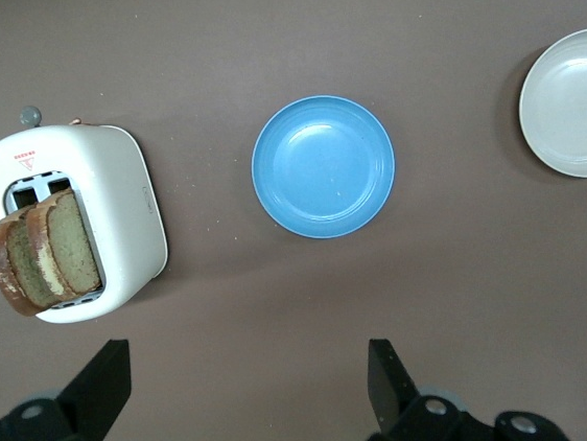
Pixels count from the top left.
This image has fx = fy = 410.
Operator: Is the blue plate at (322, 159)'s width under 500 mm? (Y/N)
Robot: Y
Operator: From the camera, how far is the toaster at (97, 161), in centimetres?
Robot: 45.2 cm
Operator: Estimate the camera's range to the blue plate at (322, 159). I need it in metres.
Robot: 0.580 m
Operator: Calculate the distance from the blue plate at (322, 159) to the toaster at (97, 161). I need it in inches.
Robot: 11.6 in
